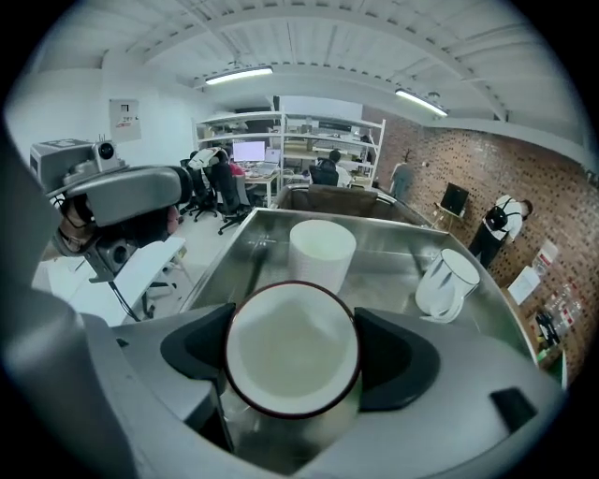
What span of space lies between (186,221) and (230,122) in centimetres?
239.5

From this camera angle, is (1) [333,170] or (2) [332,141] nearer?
(1) [333,170]

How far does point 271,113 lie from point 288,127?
0.408 m

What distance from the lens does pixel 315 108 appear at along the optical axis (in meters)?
3.662

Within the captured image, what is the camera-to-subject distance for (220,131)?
8.360ft

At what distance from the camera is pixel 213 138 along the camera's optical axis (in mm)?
2296

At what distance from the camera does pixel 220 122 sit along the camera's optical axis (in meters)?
2.341

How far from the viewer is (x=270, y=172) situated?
6.615 feet

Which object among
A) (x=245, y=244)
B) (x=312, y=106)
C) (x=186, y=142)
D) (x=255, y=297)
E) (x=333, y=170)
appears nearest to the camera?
(x=255, y=297)

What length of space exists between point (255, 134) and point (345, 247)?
9.840 ft

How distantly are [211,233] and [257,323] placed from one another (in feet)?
7.604

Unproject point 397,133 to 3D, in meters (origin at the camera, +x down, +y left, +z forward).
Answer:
(-3.265, -3.197, 3.268)

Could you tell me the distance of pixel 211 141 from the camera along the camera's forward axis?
2.718 meters

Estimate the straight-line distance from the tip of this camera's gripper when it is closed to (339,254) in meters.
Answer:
0.074

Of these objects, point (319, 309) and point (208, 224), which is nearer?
point (319, 309)

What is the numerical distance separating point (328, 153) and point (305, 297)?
2902 millimetres

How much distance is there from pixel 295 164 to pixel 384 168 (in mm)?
3589

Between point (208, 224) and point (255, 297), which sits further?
point (208, 224)

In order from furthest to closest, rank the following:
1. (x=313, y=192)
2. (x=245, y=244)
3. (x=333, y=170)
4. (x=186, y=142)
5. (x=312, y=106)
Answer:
(x=312, y=106), (x=186, y=142), (x=333, y=170), (x=313, y=192), (x=245, y=244)

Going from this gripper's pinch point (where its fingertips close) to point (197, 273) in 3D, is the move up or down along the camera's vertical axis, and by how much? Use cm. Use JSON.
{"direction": "down", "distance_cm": 37.0}

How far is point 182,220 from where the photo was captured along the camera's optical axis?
7.298 ft

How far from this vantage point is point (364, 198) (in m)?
0.505

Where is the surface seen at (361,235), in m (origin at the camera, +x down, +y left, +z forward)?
(-0.003, -0.122, 0.246)

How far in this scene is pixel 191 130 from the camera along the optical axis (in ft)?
6.886

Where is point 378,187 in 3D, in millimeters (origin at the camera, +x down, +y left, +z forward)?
(-1869, -3133, 4730)

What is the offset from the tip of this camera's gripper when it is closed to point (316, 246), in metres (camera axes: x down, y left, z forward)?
(-0.042, -0.030, 0.048)

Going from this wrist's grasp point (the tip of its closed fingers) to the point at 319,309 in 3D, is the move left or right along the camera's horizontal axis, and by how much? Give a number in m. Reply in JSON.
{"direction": "right", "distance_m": 0.022}
